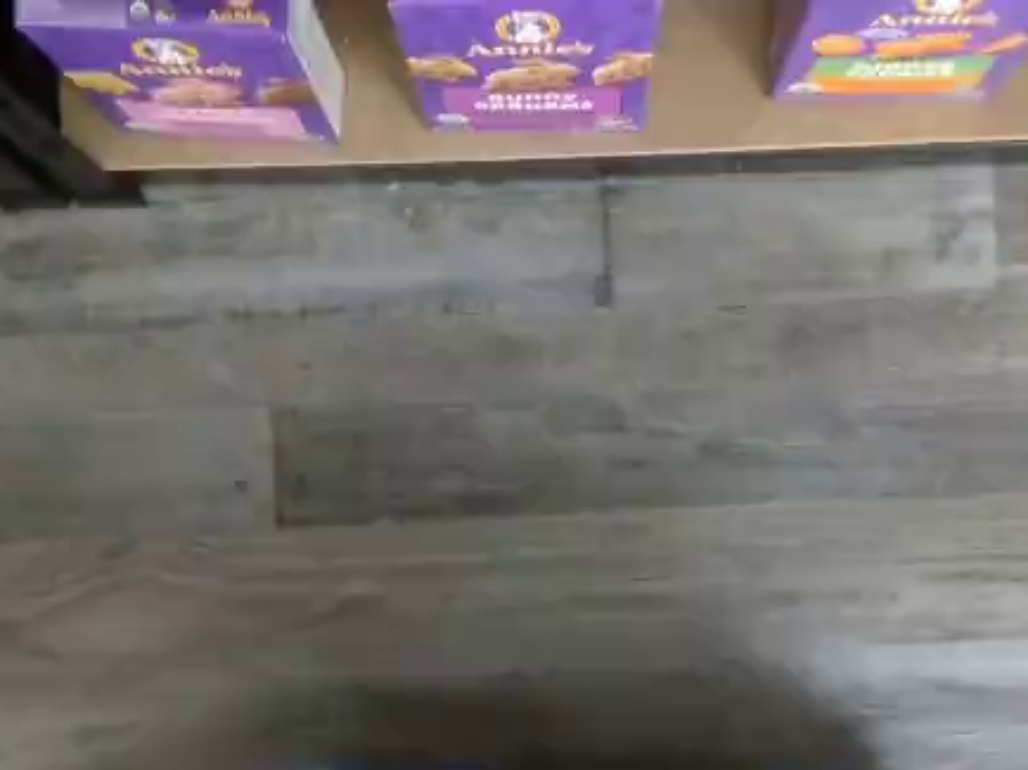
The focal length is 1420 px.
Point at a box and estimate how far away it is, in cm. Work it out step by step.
Location: (211, 69)
Edge pixels: (60, 69), (339, 69)
Span in pixels = 339 − 60 = 279 px
Actual span ≈ 16.3 cm
Distance = focal length × actual span ÷ span in pixels = 1420 × 16.3 ÷ 279 = 83.0 cm
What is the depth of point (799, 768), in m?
0.981
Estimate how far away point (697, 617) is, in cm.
98.3
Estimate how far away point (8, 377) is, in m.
1.000
